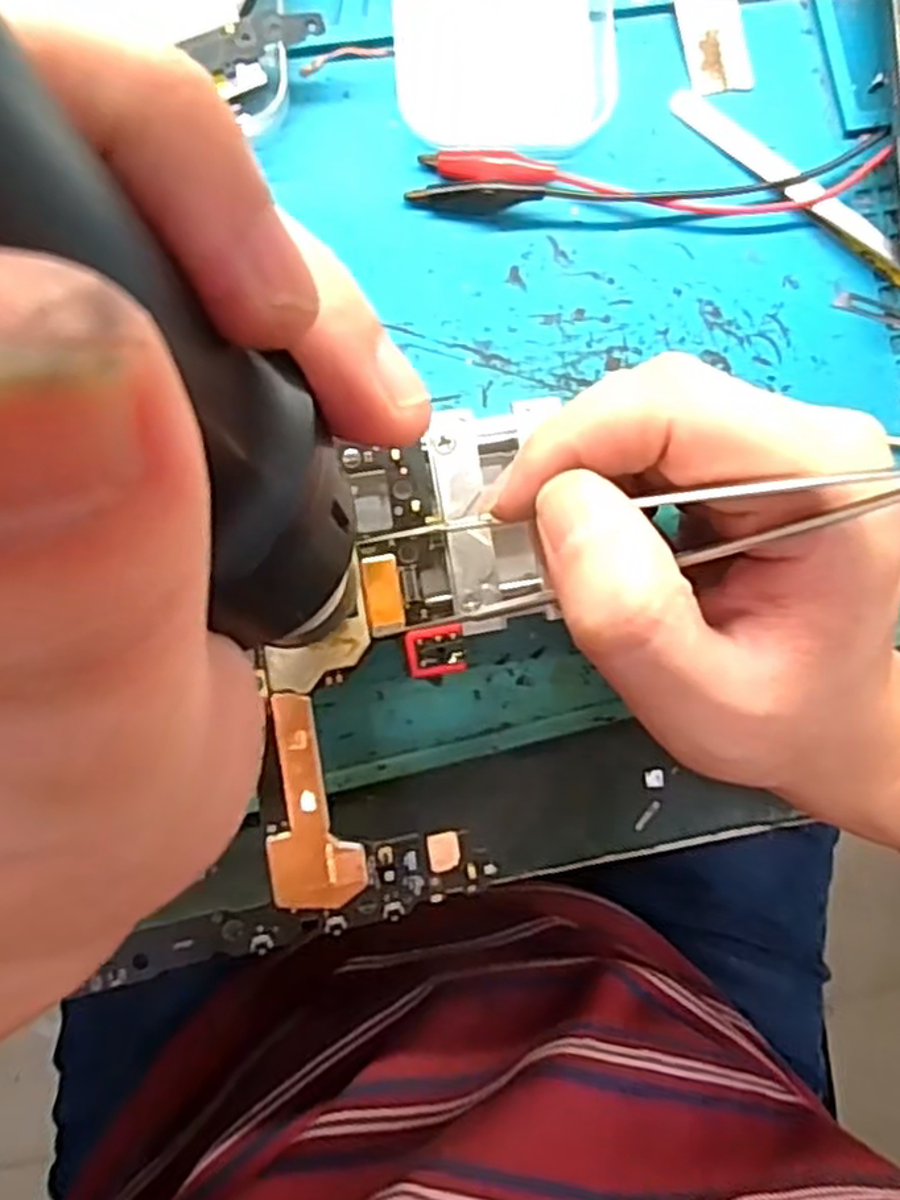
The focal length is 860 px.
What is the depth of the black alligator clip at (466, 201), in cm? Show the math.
Opposite edges: (404, 198), (545, 198)
Actual size ≈ 4.1 cm
Size in pixels = 545 − 404 = 141 px
Distance from the camera = focal length × actual size / size in pixels = 860 × 4.1 / 141 = 25.0 cm
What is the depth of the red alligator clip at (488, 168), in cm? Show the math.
Opposite edges: (420, 162), (558, 173)
Actual size ≈ 4.0 cm
Size in pixels = √((558 − 420)² + (173 − 162)²) = 138 px
Distance from the camera = focal length × actual size / size in pixels = 860 × 4.0 / 138 = 24.9 cm
